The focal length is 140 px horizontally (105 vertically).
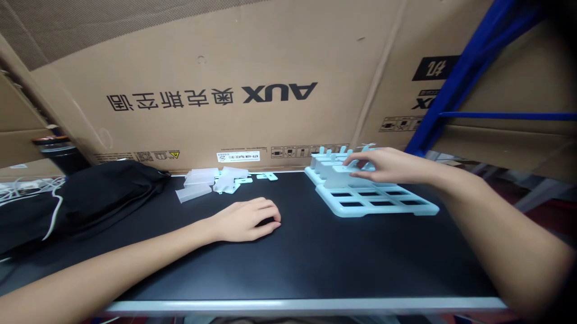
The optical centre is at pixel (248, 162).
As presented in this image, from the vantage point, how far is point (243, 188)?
42.4 centimetres

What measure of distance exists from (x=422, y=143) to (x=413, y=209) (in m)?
0.331

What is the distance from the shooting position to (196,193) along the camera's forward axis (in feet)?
1.271

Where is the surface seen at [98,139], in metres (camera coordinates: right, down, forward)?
(-0.490, -0.101, 0.467)

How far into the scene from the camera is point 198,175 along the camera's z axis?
0.459 metres

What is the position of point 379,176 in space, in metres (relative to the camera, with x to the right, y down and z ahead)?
(0.223, 0.032, 0.244)

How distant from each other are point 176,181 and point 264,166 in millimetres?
301

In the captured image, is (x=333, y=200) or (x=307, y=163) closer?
(x=333, y=200)

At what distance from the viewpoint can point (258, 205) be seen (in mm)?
275

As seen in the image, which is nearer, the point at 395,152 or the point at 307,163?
the point at 395,152

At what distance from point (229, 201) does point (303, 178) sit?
0.835ft

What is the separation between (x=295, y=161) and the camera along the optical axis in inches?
19.34

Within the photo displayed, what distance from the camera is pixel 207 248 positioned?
0.235m

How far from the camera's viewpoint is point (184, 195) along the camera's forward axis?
1.239 ft

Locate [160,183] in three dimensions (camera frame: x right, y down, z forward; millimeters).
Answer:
(-278, 88, 447)

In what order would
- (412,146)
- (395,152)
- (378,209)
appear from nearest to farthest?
(395,152)
(378,209)
(412,146)

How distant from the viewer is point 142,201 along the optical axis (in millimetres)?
377

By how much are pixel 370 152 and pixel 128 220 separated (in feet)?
1.717

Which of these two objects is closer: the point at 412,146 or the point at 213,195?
the point at 213,195

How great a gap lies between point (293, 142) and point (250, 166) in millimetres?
179

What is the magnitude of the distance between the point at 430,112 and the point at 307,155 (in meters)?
0.362

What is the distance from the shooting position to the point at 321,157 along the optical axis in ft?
1.388

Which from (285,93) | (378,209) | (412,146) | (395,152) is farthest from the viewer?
(412,146)
